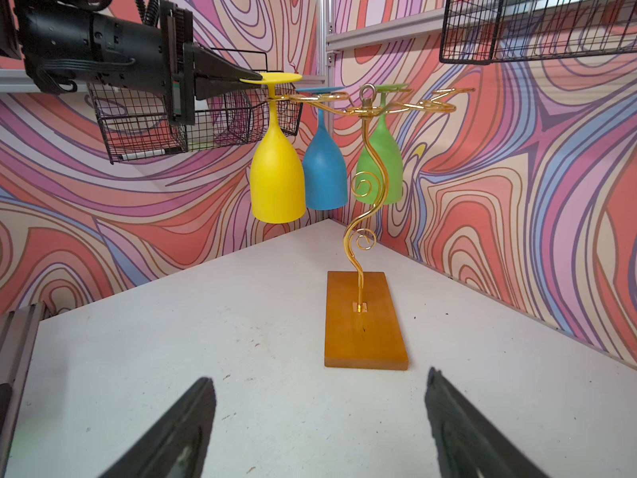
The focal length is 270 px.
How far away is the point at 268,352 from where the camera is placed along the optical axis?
0.421 m

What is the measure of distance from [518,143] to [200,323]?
24.92 inches

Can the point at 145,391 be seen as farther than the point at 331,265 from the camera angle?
No

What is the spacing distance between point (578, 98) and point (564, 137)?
50mm

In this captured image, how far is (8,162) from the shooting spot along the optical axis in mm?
453

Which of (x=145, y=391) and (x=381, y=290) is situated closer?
(x=145, y=391)

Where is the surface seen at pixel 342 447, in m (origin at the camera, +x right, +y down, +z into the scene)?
(0.027, 0.223, 0.306)

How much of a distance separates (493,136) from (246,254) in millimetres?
582

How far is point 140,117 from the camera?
526 mm

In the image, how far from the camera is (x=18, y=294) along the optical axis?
50.7 centimetres

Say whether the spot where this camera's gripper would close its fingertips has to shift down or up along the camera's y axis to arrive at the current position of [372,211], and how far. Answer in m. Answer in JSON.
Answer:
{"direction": "up", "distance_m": 0.088}

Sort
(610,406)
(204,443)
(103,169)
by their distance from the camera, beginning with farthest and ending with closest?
1. (103,169)
2. (610,406)
3. (204,443)

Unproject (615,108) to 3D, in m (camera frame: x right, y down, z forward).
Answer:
(0.411, -0.169, 0.375)

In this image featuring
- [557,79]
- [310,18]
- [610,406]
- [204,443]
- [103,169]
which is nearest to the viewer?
[204,443]

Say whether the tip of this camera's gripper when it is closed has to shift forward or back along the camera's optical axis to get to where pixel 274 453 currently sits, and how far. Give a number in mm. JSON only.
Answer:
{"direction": "forward", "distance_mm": 208}

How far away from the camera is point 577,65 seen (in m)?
0.393

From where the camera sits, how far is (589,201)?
417 mm

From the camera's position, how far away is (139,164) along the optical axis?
570mm

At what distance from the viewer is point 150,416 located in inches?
13.31

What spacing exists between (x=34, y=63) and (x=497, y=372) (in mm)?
616

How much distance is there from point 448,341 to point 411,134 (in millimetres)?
426

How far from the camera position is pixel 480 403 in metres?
0.347

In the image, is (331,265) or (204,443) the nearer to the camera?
(204,443)

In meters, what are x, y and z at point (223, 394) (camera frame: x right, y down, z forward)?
(-0.129, 0.197, 0.362)

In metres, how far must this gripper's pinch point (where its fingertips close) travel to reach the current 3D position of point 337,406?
0.295

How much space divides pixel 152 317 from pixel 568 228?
73.6 cm

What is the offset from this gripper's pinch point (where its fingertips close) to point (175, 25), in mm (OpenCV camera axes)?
(-132, -238, 154)
